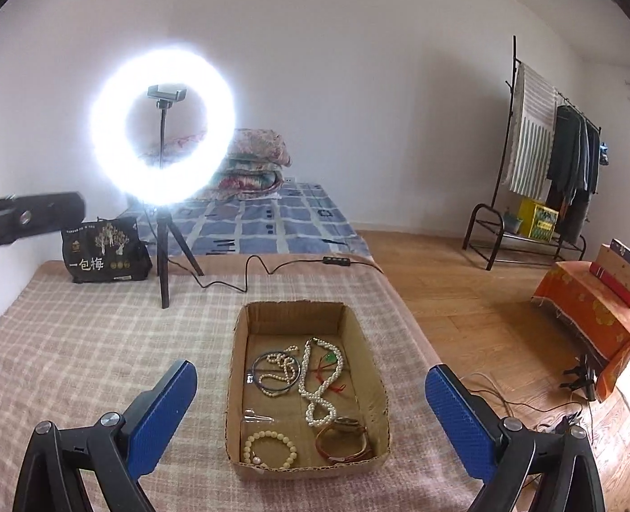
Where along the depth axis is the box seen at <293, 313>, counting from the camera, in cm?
43.4

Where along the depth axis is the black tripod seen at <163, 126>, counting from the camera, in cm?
39.5

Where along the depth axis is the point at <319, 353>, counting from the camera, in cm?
40.7

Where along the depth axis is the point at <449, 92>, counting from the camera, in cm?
153.6

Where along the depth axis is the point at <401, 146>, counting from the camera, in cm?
170.5

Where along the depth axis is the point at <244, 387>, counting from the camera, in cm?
33.7

